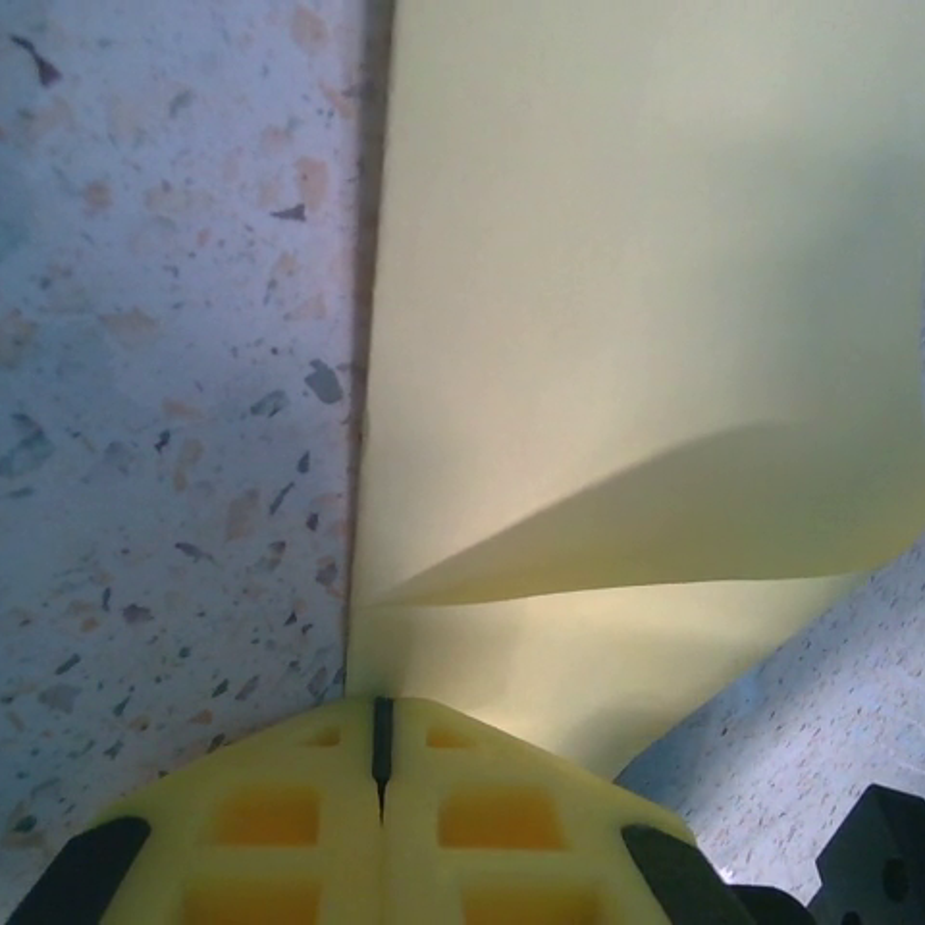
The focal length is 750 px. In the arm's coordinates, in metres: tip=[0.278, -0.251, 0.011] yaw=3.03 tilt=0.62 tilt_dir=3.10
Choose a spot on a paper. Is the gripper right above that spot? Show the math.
Paper: pixel (646, 361)
Where the gripper would land: (373, 725)
Offset right in the image ≈ 0.043 m
Offset up in the image ≈ 0.040 m
Image right, in the arm's axes = (cos(yaw), sin(yaw)) = (cos(3.03), sin(3.03)) = (-0.994, 0.111)
Image up, in the arm's axes = (-sin(yaw), cos(yaw)) = (-0.111, -0.994)
Move = offset right × image right + offset up × image up = 0.043 × (-0.994, 0.111) + 0.040 × (-0.111, -0.994) = (-0.047, -0.035) m
Target = tip + move = (0.278, -0.251) + (-0.047, -0.035) = (0.231, -0.286) m
Length of the move = √((-0.047)² + (-0.035)²) = 0.059 m
Lined up (within 0.02 m)? 0.059 ≥ 0.02, so no
